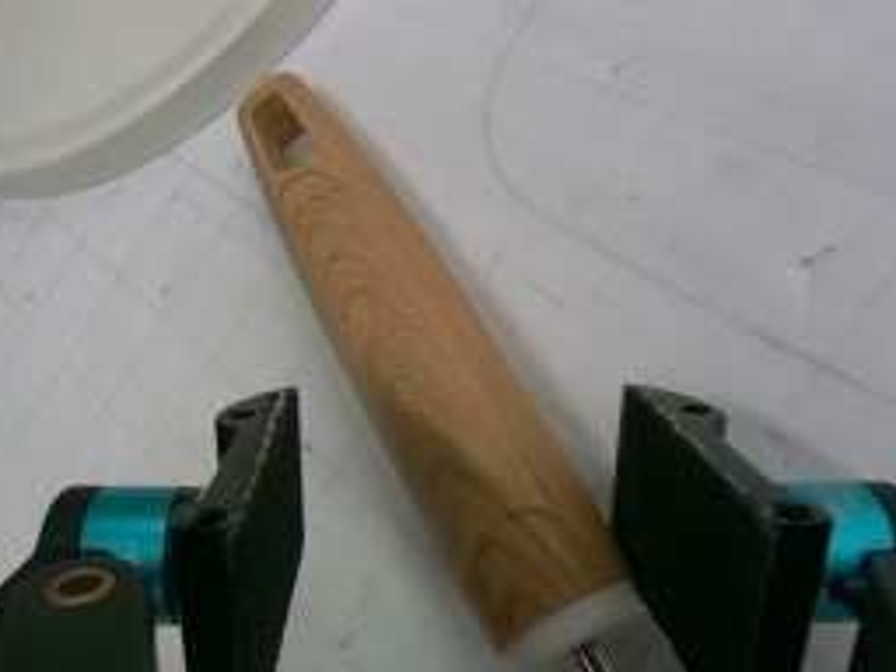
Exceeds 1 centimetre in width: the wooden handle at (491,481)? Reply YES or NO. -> YES.
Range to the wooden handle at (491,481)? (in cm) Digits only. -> 10.9
